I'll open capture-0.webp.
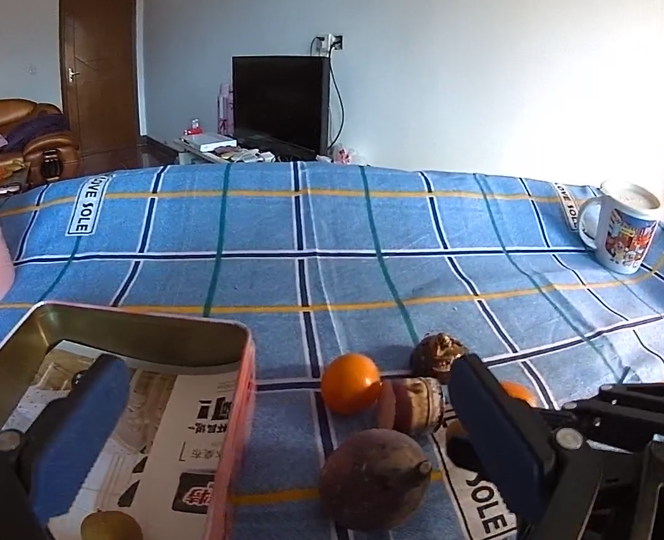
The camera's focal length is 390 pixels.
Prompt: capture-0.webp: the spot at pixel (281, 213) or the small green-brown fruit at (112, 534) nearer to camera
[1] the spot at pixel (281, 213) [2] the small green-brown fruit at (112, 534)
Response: [2] the small green-brown fruit at (112, 534)

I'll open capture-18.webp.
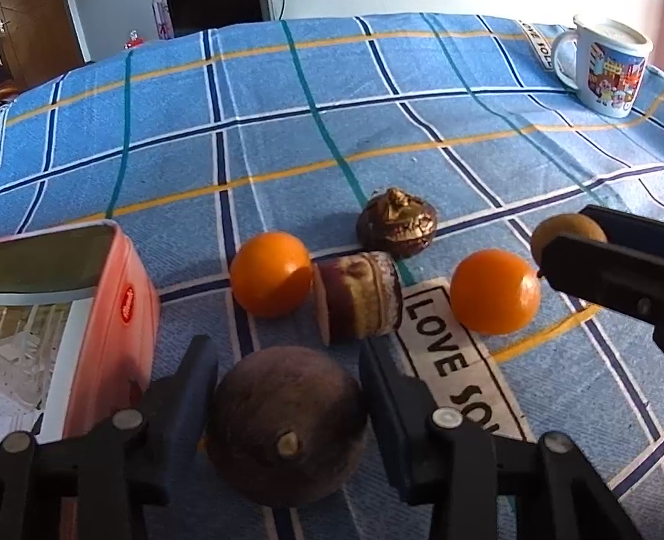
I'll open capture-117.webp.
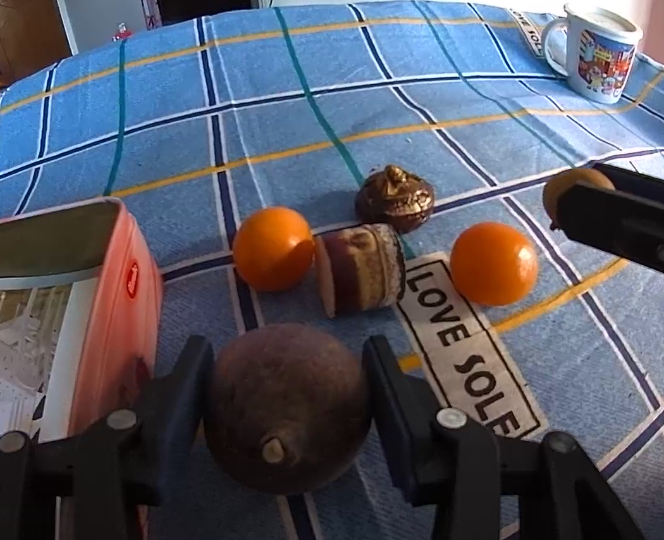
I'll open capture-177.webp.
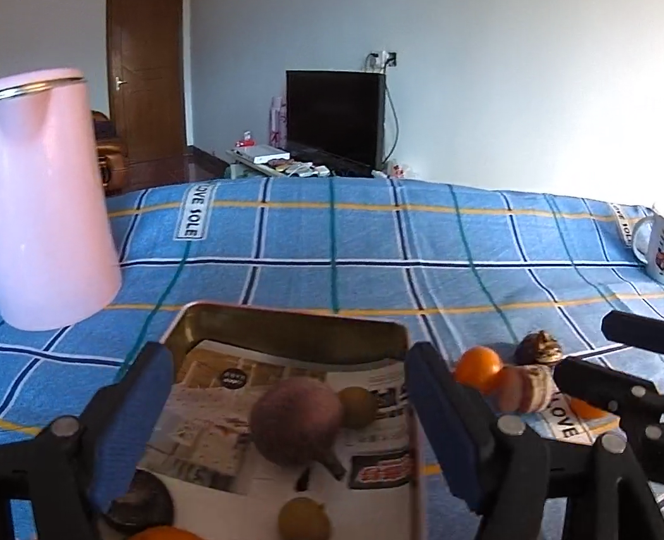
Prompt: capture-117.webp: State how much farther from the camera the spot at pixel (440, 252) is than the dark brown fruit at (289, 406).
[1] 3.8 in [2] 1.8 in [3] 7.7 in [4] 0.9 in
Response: [1] 3.8 in

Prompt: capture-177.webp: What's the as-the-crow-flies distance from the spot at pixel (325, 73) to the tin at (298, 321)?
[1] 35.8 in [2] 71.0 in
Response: [2] 71.0 in

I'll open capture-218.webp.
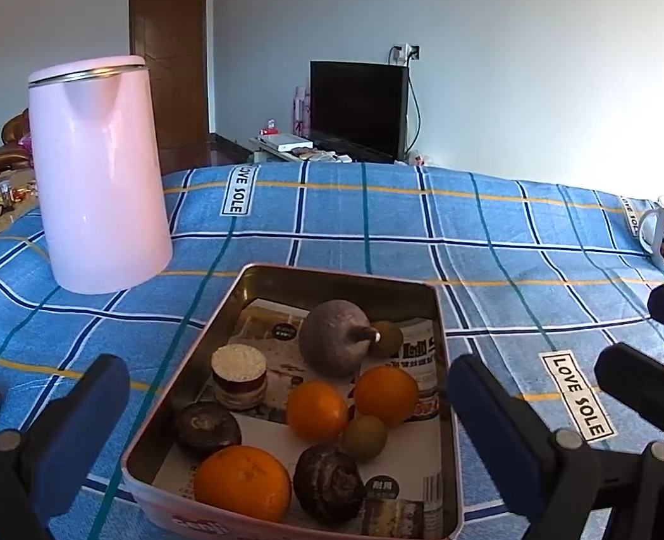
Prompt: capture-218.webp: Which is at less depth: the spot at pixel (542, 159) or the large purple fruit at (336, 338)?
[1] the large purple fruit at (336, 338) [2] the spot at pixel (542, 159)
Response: [1] the large purple fruit at (336, 338)

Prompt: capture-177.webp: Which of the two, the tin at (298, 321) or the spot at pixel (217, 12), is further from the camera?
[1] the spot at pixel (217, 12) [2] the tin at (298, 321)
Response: [1] the spot at pixel (217, 12)

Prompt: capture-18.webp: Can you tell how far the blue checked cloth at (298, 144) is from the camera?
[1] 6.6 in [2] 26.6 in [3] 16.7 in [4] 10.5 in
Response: [4] 10.5 in

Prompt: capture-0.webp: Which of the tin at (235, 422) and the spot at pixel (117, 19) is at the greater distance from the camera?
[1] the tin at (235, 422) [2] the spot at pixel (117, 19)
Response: [2] the spot at pixel (117, 19)

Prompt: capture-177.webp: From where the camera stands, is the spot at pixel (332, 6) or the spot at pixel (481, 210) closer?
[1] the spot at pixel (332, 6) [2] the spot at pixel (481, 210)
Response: [2] the spot at pixel (481, 210)

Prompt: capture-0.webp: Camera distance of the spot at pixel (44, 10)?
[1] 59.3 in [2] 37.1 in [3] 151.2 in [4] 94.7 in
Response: [4] 94.7 in

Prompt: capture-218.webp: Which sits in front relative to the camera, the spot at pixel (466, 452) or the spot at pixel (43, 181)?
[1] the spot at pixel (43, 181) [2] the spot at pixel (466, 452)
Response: [2] the spot at pixel (466, 452)

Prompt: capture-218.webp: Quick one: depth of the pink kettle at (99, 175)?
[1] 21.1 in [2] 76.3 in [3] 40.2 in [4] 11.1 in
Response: [4] 11.1 in

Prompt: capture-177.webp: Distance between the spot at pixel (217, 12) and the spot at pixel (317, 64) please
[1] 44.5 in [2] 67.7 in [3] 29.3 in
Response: [2] 67.7 in

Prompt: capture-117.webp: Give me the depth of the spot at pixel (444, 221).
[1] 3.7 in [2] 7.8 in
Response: [2] 7.8 in

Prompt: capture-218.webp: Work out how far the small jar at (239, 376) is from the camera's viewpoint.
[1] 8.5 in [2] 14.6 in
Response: [1] 8.5 in

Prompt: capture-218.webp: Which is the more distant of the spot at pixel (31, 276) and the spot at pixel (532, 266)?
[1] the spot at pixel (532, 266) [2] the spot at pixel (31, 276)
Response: [1] the spot at pixel (532, 266)

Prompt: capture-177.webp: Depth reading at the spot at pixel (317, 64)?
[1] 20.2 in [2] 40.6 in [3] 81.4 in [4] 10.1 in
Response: [3] 81.4 in

